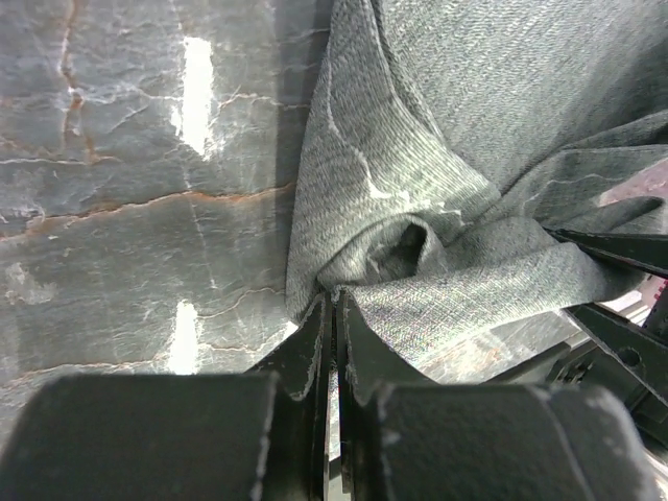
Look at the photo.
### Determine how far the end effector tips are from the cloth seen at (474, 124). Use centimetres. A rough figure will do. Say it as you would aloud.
nine centimetres

